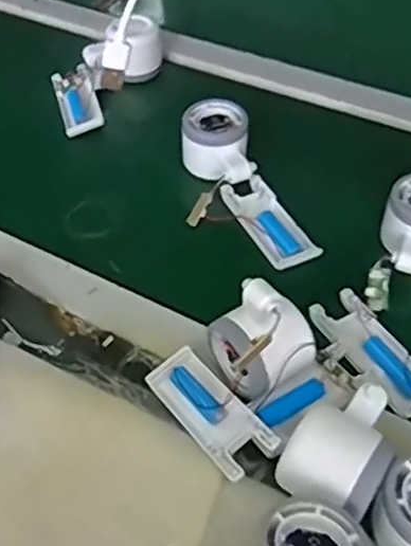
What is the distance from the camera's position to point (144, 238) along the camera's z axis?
611mm

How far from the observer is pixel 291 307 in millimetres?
472

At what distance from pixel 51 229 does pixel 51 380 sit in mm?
297

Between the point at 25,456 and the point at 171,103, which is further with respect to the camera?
the point at 171,103

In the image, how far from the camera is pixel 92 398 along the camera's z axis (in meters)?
0.470

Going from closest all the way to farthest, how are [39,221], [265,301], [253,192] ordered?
[265,301] → [253,192] → [39,221]

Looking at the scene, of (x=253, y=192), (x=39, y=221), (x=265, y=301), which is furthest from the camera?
(x=39, y=221)

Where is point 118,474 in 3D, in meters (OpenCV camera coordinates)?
(-0.059, 0.133, 0.461)

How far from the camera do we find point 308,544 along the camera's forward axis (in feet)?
1.230

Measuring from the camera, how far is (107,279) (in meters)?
0.558

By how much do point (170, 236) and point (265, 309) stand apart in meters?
0.214

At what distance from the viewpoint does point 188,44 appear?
76.9 centimetres

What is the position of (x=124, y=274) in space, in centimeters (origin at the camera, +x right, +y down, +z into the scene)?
(-6.8, 0.1, 57.4)

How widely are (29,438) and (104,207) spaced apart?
9.20 inches

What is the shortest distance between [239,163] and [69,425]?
0.272 metres

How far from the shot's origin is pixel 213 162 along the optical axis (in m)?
0.610

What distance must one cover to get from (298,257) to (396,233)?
7.7 centimetres

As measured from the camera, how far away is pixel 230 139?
608 millimetres

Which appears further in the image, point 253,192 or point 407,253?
point 253,192

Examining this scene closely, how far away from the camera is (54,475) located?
0.456 metres

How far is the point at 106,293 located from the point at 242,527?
20.4 centimetres

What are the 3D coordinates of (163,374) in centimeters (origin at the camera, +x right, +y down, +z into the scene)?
(-3.0, 7.1, 49.1)
